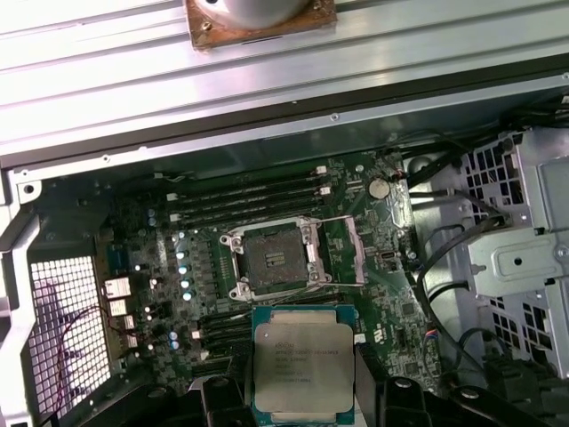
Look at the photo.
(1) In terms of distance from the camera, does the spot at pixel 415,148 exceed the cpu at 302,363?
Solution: yes
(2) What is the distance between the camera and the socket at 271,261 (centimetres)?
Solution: ~35.1 cm
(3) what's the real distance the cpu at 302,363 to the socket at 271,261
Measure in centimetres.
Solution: ~20.1 cm
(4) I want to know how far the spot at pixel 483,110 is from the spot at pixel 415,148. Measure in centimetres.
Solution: ~9.5 cm
